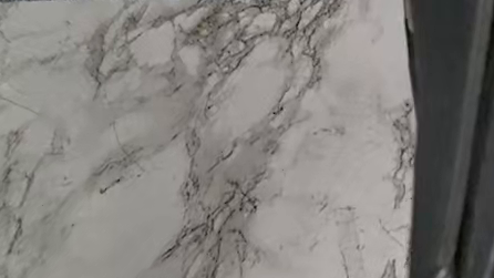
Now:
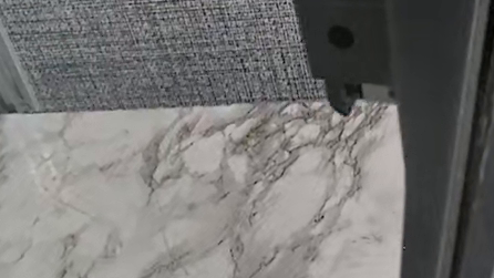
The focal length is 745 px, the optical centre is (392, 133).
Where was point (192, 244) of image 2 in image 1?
[145, 138]
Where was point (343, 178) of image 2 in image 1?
[302, 69]
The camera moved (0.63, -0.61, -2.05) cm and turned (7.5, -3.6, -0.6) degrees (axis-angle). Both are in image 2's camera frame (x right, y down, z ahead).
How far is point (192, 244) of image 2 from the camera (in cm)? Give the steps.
Match in image 1: (145, 138)
Lens distortion: small, but non-square pixels can throw off triangulation
Estimated depth ≈ 59.8 cm
